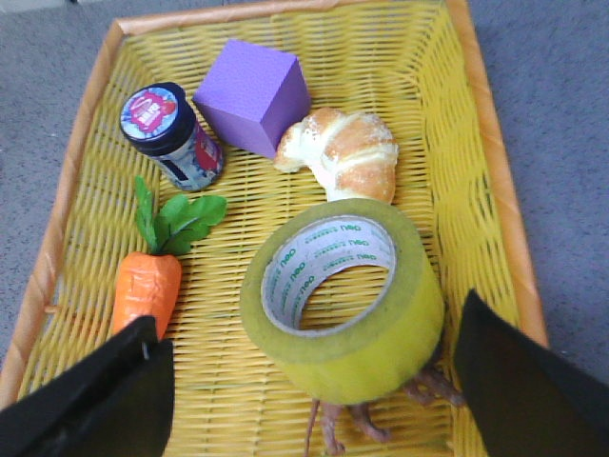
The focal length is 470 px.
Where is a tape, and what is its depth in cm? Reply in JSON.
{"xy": [354, 362], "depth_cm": 22.8}
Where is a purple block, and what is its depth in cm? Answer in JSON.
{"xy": [252, 94], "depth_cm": 33.3}
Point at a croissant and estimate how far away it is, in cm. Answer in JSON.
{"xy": [347, 149], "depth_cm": 32.2}
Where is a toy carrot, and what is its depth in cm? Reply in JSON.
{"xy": [148, 276], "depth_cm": 30.9}
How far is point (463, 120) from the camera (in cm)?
31.6
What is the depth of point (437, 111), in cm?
35.3
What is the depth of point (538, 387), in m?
0.079
